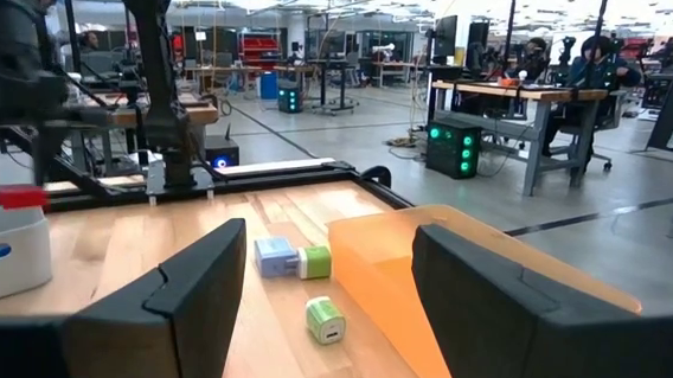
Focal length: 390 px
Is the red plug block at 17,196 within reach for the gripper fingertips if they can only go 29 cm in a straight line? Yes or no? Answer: no
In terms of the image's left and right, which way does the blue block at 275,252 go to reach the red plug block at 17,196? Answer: left
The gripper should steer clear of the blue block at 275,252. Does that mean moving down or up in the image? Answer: up
